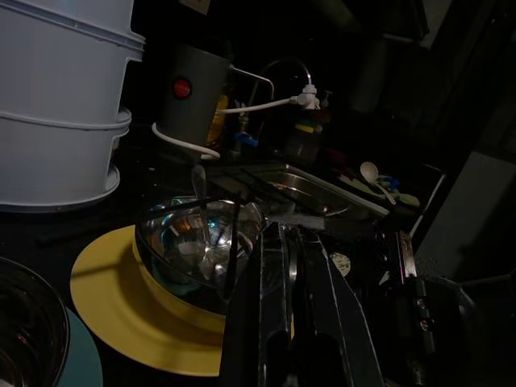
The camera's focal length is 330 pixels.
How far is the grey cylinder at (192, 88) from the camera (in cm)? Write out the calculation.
Physical span ≈ 18.2 cm
Opposite edges: (178, 139), (204, 51)
Apparent span = sqrt((204 - 178)^2 + (139 - 51)^2) = 92 px
Distance = focal length * physical span / apparent span = 330 * 18.2 / 92 = 65.3 cm
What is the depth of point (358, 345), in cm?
6.4
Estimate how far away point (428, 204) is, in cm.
121.2
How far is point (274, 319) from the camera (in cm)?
6.8
